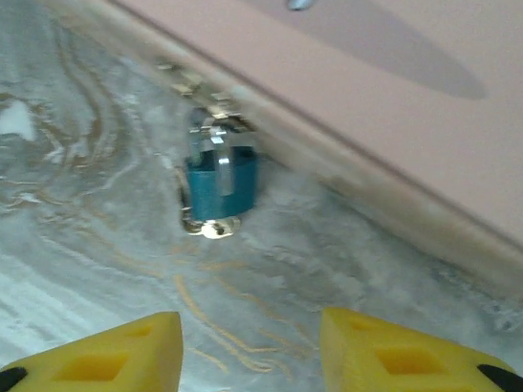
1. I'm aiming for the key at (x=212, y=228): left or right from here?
left
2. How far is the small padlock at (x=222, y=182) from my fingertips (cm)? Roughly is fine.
about 5 centimeters
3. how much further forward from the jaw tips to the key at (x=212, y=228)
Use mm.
about 63 millimeters
